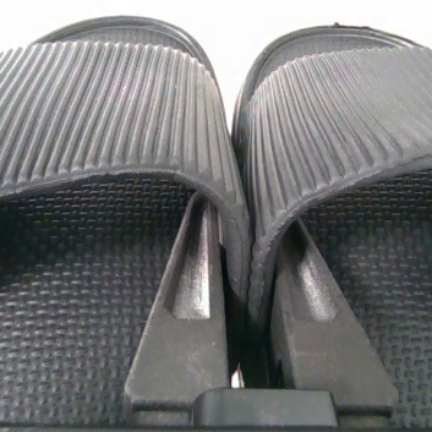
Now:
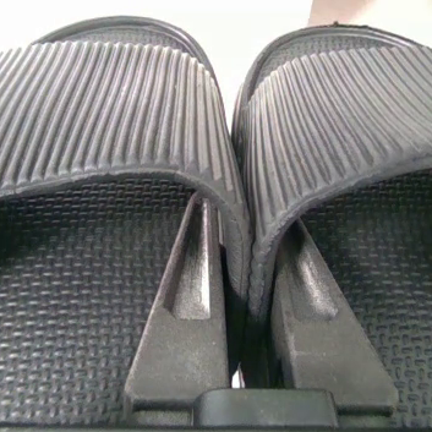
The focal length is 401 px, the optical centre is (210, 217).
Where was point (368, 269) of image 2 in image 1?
moved
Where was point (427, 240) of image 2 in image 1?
moved
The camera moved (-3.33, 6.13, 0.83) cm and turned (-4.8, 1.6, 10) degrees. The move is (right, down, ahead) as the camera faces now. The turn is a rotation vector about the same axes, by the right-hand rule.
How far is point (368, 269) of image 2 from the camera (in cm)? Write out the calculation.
Match in image 1: it moved, so can't triangulate
Estimated depth ~ 10.9 cm
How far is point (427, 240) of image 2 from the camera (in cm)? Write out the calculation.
Match in image 1: it moved, so can't triangulate
Estimated depth ~ 11.2 cm
